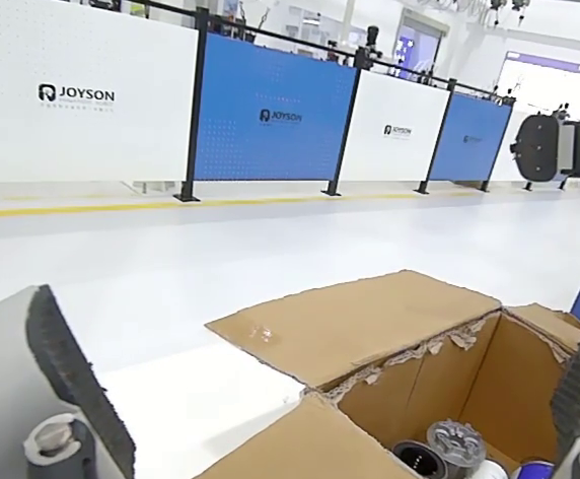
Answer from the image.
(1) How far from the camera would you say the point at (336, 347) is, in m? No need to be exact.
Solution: 0.4m.
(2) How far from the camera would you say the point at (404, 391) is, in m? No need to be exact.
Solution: 0.4m.
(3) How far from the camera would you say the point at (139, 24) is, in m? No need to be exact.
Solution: 2.9m.
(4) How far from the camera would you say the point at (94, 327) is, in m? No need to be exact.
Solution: 1.8m.
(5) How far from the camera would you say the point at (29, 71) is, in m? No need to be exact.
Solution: 2.6m.
